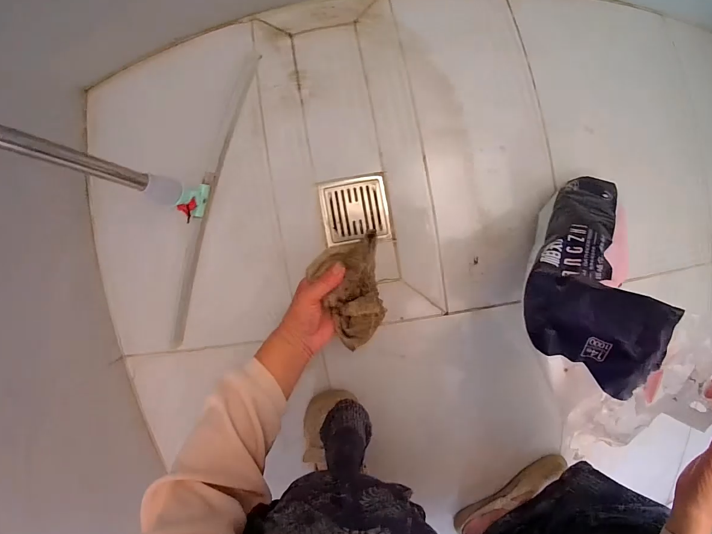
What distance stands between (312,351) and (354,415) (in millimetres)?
94

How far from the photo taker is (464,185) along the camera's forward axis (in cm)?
51.0

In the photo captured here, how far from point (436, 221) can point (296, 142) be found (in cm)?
23.3

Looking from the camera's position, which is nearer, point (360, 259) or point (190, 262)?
point (360, 259)

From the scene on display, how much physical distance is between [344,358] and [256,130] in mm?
366

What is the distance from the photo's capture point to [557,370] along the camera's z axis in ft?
0.87

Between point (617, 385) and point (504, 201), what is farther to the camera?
point (504, 201)

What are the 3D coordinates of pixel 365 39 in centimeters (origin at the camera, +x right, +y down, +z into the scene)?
(1.4, -34.9, 49.3)

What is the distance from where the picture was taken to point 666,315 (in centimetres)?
19.5

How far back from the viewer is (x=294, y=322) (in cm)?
41.7

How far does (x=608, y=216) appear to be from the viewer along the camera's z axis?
364 millimetres

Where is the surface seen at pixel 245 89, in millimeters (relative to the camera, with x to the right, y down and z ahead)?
(-166, -269, 497)

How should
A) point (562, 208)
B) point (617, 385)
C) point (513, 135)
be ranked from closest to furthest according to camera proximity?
point (617, 385) < point (562, 208) < point (513, 135)

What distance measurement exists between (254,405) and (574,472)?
49.8 centimetres

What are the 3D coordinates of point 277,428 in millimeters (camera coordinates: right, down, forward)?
(-90, 182, 388)

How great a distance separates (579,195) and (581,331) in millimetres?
249

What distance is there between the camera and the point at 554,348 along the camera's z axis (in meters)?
0.26

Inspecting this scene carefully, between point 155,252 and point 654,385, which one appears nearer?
point 654,385

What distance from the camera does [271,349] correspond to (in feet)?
1.36

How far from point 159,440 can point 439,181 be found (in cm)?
67.8

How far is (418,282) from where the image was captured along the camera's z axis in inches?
20.90

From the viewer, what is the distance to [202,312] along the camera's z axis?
55.1cm

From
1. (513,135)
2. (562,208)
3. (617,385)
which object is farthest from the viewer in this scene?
(513,135)
